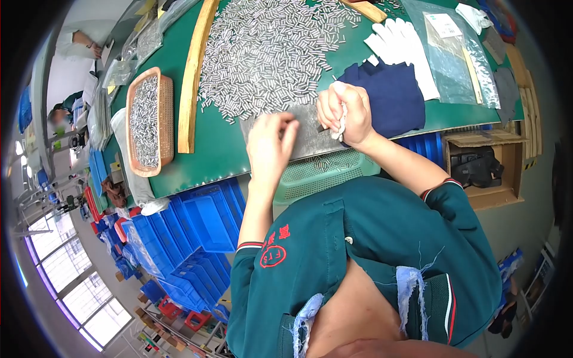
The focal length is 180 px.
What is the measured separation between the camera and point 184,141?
1.249ft

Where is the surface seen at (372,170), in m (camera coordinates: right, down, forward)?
(0.194, -0.030, 0.388)

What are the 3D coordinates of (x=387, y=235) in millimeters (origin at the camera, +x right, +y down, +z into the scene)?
(106, 54, 167)

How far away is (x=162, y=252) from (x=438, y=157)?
4.654 feet

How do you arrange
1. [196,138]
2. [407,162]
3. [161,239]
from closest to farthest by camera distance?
[407,162]
[196,138]
[161,239]

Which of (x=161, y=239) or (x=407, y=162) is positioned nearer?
(x=407, y=162)

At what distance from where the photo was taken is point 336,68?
0.273 m

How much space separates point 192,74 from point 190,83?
0.070 feet

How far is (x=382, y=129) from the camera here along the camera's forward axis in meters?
0.252

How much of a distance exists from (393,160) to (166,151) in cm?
49.8

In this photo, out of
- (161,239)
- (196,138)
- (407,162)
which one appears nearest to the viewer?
(407,162)

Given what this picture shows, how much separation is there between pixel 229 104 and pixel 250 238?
0.901 feet

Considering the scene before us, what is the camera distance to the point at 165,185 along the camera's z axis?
473 mm

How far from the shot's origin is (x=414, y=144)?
2.132ft

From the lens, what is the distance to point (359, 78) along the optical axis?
0.852 ft

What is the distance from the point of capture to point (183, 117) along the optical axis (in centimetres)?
36.5

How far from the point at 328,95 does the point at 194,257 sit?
5.592 feet

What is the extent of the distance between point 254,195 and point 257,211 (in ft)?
0.094

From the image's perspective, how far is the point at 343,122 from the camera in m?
0.218

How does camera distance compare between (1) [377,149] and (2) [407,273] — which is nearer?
(2) [407,273]

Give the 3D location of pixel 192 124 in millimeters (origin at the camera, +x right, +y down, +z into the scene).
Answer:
(-227, -141, 377)

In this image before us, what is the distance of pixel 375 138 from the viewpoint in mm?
237

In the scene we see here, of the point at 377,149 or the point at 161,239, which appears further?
the point at 161,239
